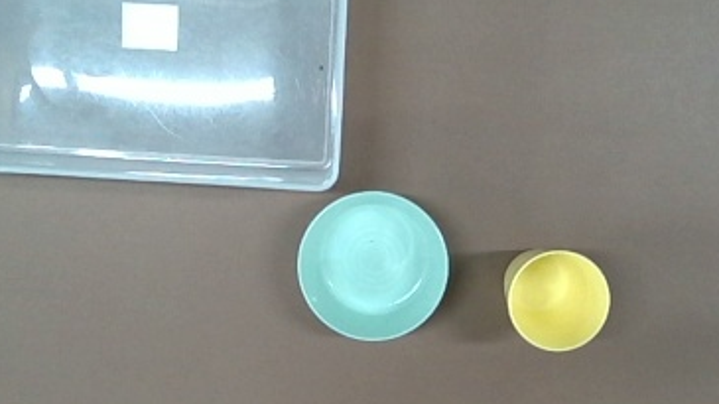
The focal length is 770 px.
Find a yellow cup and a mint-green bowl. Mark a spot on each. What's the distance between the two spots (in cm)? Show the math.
Yellow cup: at (554, 286), depth ≈ 64.4 cm
Mint-green bowl: at (371, 251), depth ≈ 64.5 cm
Difference in the image plane ≈ 15.7 cm
Depth difference = 64.5 − 64.4 = 0.1 cm
Total distance = √(difference in the image plane² + depth difference²) = √(15.7² + 0.1²) = 15.7 cm
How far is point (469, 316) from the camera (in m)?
0.66
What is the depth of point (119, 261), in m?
0.65
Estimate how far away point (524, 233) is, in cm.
64.7
